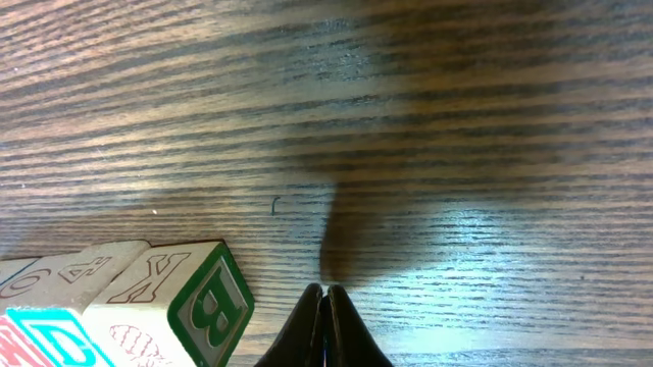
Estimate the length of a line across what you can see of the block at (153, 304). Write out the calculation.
Physical span ≈ 4.6 cm
Opposite edges: (91, 304), (253, 304)
Apparent span = 253 - 91 = 162 px
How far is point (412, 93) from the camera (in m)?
0.069
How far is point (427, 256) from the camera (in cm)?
8.8
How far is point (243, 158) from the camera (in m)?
0.087
